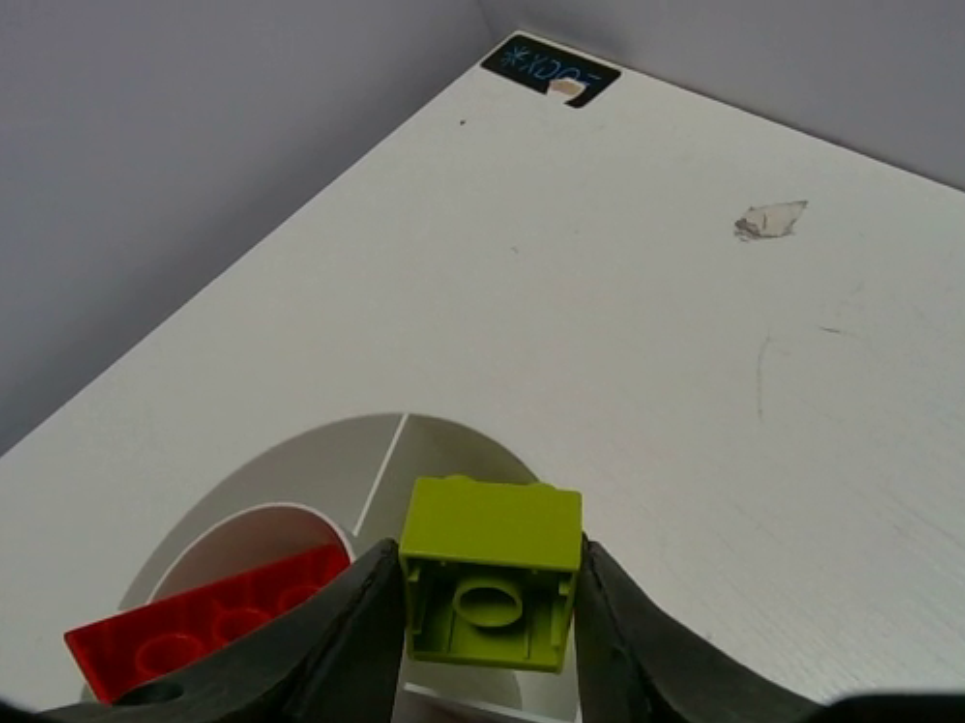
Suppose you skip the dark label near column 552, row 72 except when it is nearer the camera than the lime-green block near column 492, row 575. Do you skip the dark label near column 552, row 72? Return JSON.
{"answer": "yes"}

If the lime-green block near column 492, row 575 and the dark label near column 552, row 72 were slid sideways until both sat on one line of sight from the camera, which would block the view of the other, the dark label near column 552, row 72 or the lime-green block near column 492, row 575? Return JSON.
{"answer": "the lime-green block"}

